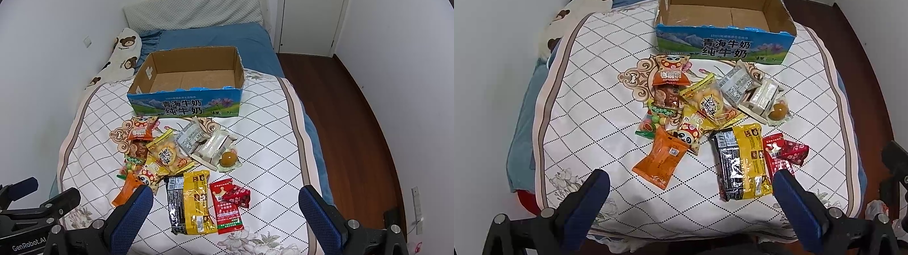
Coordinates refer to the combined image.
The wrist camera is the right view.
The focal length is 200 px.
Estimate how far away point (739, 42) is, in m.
0.401
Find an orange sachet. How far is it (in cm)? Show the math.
Pixel: (660, 163)
Edge pixels: (647, 181), (674, 136)
Apparent span = sqrt((674 - 647)**2 + (181 - 136)**2) = 52 px
True span ~ 10.1 cm
Depth = focal length * true span / apparent span = 200 * 10.1 / 52 = 38.8 cm
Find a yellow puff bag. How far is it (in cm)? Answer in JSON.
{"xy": [709, 101], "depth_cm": 40.1}
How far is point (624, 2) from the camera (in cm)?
108.1
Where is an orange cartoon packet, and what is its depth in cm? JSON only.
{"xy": [671, 74], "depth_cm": 40.3}
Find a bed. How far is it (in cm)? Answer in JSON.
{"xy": [526, 116], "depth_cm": 70.9}
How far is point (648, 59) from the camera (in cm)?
43.6
